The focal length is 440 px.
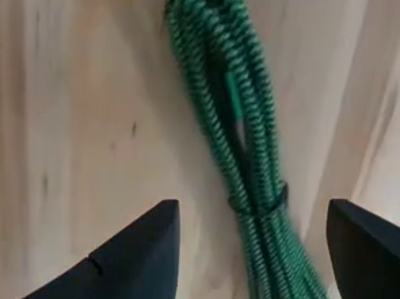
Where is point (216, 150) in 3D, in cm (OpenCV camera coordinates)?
(0.5, 0.0, 14.1)

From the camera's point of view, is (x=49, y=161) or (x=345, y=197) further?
(x=345, y=197)

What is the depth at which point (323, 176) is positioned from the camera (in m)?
0.17

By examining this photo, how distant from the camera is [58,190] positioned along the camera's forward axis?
0.15 m

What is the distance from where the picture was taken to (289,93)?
5.99 inches

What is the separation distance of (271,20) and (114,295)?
0.10 metres

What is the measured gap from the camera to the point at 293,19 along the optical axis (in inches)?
5.53

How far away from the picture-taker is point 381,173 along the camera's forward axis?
17.7 cm

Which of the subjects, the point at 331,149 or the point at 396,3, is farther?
the point at 331,149

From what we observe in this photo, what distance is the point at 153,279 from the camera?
78 mm

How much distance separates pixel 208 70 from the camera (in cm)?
12.7

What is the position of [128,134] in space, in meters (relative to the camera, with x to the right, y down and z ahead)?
(-0.023, -0.005, 0.145)

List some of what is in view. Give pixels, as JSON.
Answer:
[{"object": "green coiled USB cable", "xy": [243, 155]}]

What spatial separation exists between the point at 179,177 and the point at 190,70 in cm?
4.5

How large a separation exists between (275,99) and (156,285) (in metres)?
0.09

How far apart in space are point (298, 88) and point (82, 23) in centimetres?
7.4

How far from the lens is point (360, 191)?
179 millimetres
